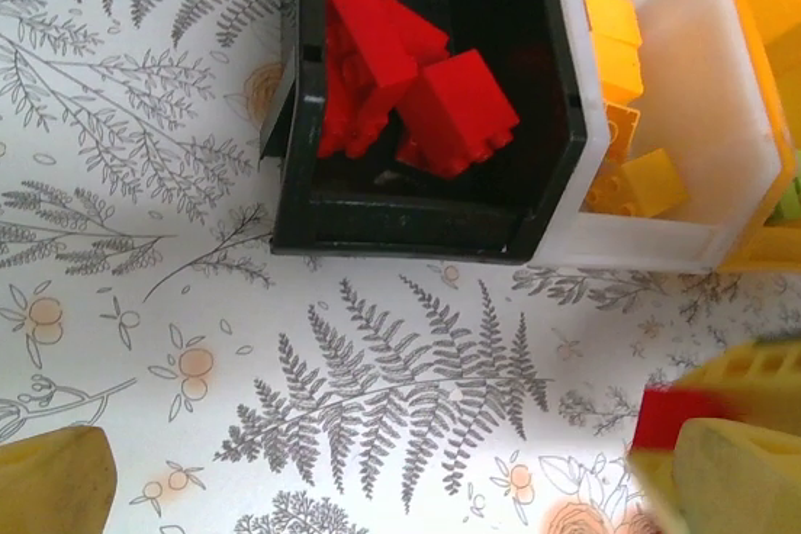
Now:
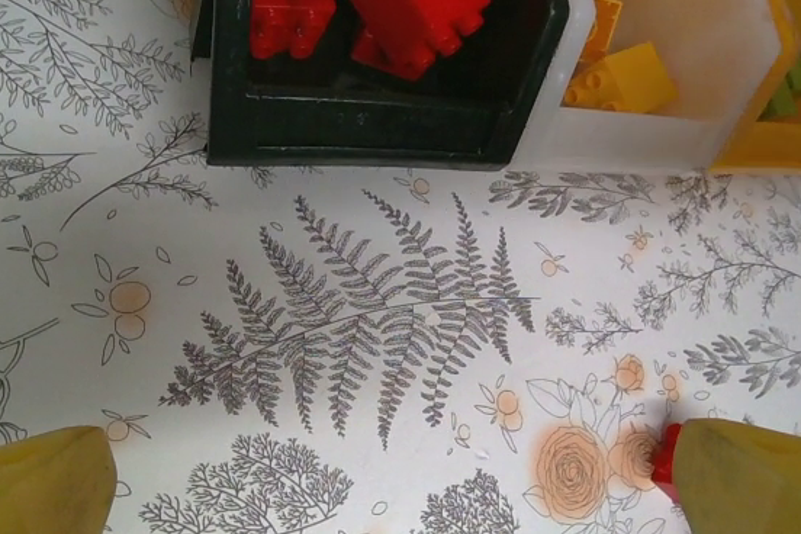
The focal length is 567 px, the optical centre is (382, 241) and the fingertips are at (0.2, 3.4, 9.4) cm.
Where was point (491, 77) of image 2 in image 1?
[518, 184]
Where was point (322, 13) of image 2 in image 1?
[376, 125]
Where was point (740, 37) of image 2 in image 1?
[745, 151]
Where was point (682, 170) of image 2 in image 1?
[692, 268]
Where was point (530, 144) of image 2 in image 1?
[550, 242]
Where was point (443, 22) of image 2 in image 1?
[478, 138]
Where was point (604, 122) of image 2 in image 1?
[618, 225]
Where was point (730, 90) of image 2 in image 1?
[736, 199]
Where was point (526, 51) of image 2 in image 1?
[548, 167]
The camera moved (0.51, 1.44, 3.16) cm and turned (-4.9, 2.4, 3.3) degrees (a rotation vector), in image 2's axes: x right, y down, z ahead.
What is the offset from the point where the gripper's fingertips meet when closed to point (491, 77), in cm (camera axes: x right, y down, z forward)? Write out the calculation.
Same point in image 1: (518, 184)
Lens distortion: small
Without the rotation = (518, 184) rotated by (4.9, -2.4, -3.3) degrees = (490, 128)
Disparity in y = 128 - 77 = 51 px
Pixels from centre = 128 - 241 = -113 px
Depth = (focal length * move down - pixels from centre * move ahead) / disparity = (567 * 1.44 - (-113) * 3.16) / 51 = (816.48 - (-357.08)) / 51 = 1173.56 / 51 = 23.0 cm
Right of the camera = (x - centre x) * depth / focal length = (491 - 382) * 23.0 / 567 = 4.4 cm
Down from the camera = (y - centre y) * depth / focal length = (77 - 241) * 23.0 / 567 = -6.7 cm
From the fingertips = (right, down, depth) - fingertips = (4.4, -6.7, 23.0) - (0.2, 3.4, 9.4) = (4.2, -10.1, 13.6) cm
Between the fingers? no
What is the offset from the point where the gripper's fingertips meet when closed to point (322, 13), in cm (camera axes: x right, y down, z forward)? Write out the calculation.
Same point in image 1: (376, 125)
Lens distortion: small
Without the rotation = (376, 125) rotated by (4.9, -2.4, -3.3) degrees = (344, 74)
Disparity in y = 74 - 13 = 61 px
Pixels from centre = 74 - 241 = -167 px
Depth = (focal length * move down - pixels from centre * move ahead) / disparity = (567 * 1.44 - (-167) * 3.16) / 61 = (816.48 - (-527.72)) / 61 = 1344.2 / 61 = 22.0 cm
Right of the camera = (x - centre x) * depth / focal length = (322 - 382) * 22.0 / 567 = -2.3 cm
Down from the camera = (y - centre y) * depth / focal length = (13 - 241) * 22.0 / 567 = -8.8 cm
From the fingertips = (right, down, depth) - fingertips = (-2.3, -8.8, 22.0) - (0.2, 3.4, 9.4) = (-2.5, -12.2, 12.6) cm
Between the fingers? no
